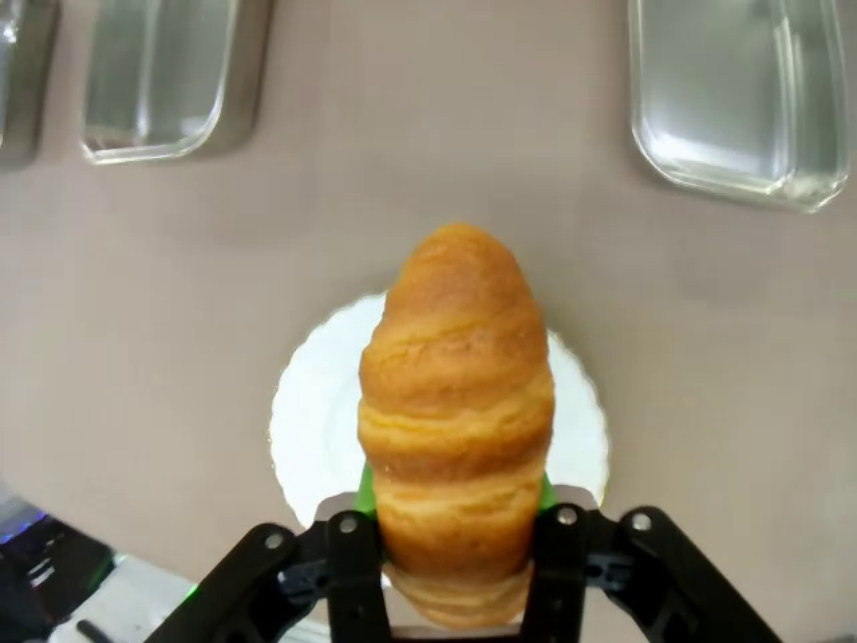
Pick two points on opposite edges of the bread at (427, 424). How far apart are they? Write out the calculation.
Actual size ≈ 4.3 cm
Edges: (358, 422), (550, 428)
Size in pixels = √((550 − 358)² + (428 − 422)²) = 192 px
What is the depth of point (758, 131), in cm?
22.2
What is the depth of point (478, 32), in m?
0.244
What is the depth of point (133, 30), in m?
0.254
